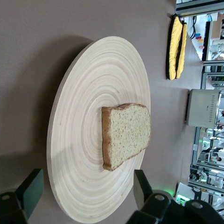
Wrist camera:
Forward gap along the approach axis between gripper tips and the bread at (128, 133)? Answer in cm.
19.9 cm

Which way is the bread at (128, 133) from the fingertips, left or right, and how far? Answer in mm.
68 mm to the right

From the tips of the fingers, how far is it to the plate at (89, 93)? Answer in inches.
5.8 in

